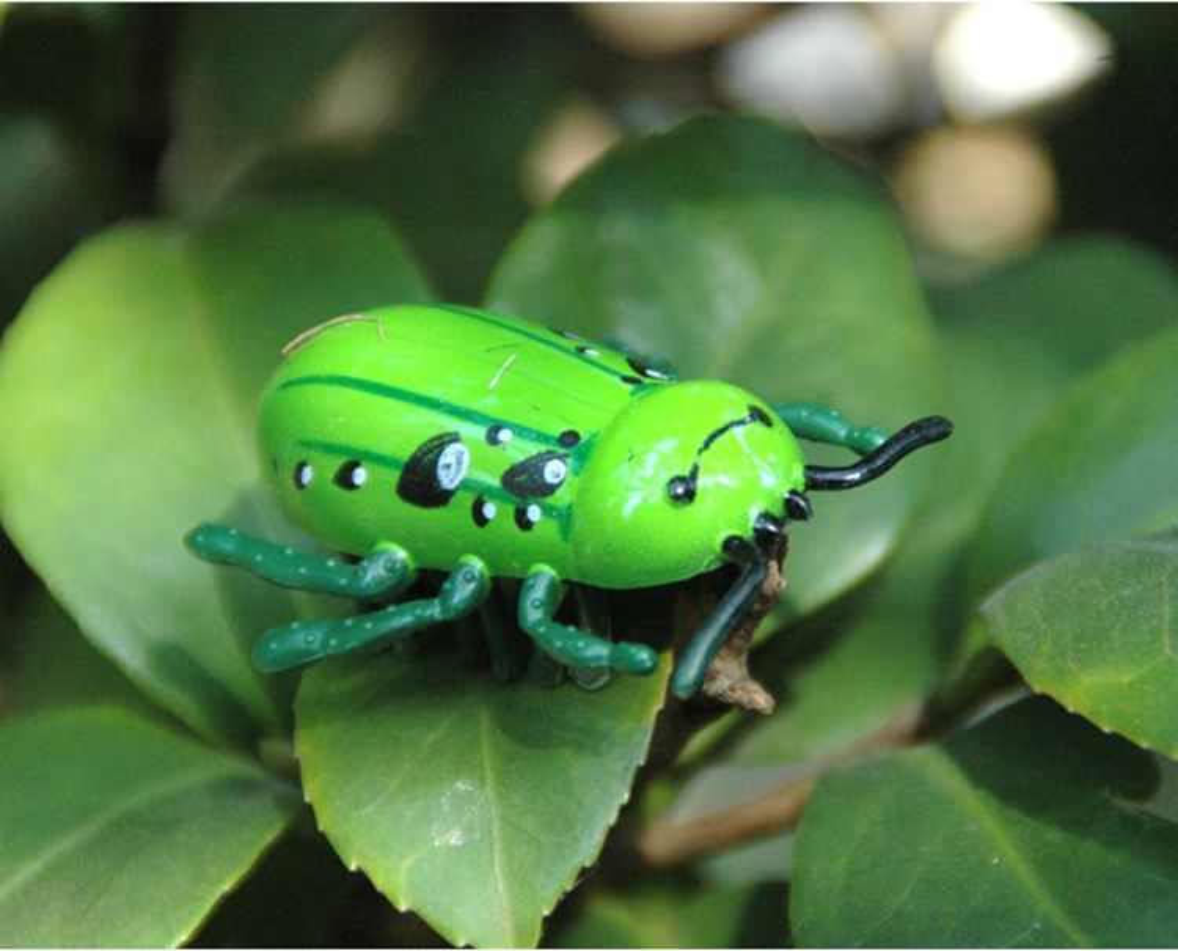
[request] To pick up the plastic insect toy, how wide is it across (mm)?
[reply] That'd be about 25 mm.
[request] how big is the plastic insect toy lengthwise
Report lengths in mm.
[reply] I make the plastic insect toy about 62 mm.
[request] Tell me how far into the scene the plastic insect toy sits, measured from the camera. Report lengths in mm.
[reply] Estimated at 152 mm.
